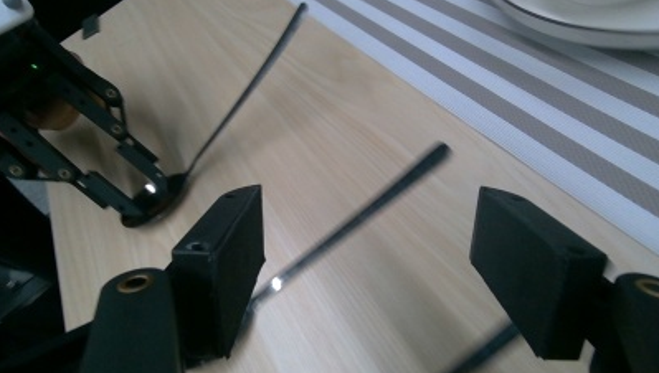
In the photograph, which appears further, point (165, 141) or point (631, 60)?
point (165, 141)

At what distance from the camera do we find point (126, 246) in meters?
0.24

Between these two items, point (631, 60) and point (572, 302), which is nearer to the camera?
point (572, 302)

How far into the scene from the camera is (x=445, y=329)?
15.6 centimetres

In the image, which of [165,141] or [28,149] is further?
[165,141]

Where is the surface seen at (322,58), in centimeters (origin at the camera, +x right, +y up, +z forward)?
(-0.5, 9.7, 26.9)

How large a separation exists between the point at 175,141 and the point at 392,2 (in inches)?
7.82

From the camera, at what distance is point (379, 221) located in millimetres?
190

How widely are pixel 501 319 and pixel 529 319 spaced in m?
0.09

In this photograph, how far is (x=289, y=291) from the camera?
0.614 ft

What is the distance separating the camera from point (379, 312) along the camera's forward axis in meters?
0.17

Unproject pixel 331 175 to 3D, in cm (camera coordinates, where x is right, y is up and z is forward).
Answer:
(0.1, 0.6, 21.5)

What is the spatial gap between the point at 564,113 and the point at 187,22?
345mm

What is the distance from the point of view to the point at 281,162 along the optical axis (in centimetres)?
23.2

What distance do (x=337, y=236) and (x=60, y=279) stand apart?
19.5 centimetres

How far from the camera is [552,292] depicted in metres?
0.07

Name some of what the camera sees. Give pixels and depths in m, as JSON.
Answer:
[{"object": "striped placemat", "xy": [512, 91], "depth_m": 0.203}]

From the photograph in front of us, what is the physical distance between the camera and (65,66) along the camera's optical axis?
21.1cm
